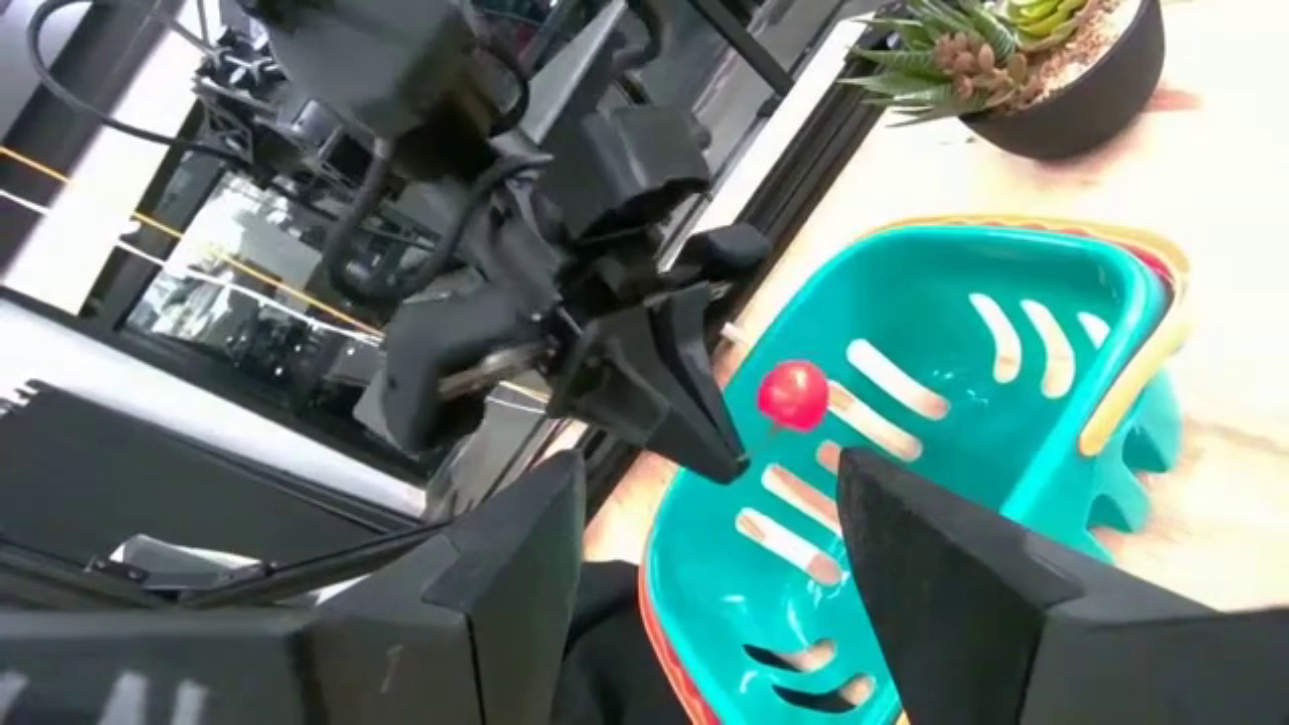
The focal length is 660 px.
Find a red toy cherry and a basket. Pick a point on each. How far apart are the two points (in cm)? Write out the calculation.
Red toy cherry: pixel (794, 385), depth ≈ 24.9 cm
Basket: pixel (987, 329), depth ≈ 32.0 cm
Gap across the image ≈ 11.3 cm
Depth gap = 32.0 − 24.9 = 7.1 cm
Distance = √(gap across the image² + depth gap²) = √(11.3² + 7.1²) = 13.3 cm
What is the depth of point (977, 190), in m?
0.413
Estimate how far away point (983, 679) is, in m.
0.066
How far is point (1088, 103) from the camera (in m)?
0.332
